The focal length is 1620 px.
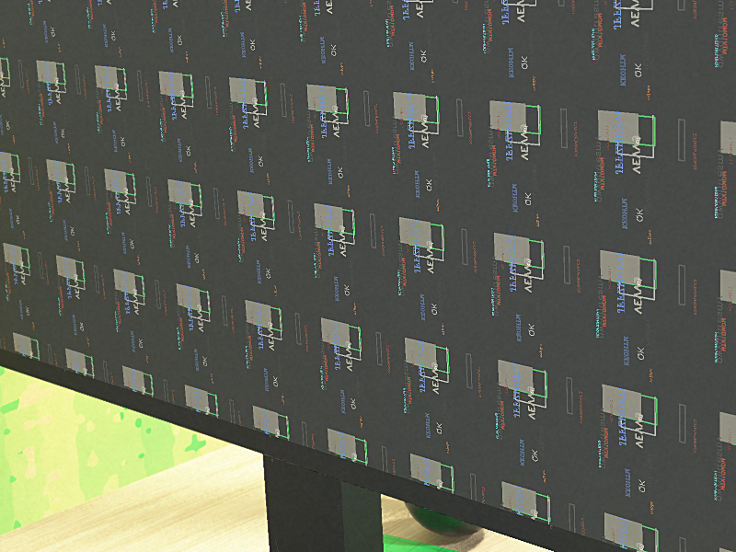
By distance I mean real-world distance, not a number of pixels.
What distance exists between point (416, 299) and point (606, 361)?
98 mm

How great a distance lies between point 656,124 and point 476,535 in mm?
496

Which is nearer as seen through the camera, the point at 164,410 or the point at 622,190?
the point at 622,190

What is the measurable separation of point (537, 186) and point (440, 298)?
2.92 inches

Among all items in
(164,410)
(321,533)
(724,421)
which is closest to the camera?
(724,421)

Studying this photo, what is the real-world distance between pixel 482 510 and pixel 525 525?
2.3cm

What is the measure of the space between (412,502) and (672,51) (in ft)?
0.794

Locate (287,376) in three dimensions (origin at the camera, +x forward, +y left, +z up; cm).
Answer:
(74.1, 3.7, -4.6)

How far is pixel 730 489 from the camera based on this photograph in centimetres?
57.5

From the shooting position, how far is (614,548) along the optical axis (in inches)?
24.45

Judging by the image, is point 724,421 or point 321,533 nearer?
point 724,421

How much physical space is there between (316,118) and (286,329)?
4.04 inches

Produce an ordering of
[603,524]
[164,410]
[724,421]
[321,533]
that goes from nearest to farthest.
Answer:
[724,421] < [603,524] < [321,533] < [164,410]

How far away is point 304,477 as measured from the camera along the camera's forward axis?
2.507ft

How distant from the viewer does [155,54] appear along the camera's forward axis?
2.497 feet

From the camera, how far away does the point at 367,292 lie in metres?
0.690

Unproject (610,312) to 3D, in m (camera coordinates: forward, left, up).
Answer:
(0.597, -0.089, -0.013)

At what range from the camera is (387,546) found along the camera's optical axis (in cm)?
99.9

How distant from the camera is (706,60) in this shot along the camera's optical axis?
545mm

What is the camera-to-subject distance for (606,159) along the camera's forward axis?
0.584 m

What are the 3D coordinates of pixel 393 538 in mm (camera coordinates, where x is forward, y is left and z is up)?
(1011, -16, -164)

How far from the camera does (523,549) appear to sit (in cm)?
98.7

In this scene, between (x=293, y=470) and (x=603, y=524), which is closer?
(x=603, y=524)
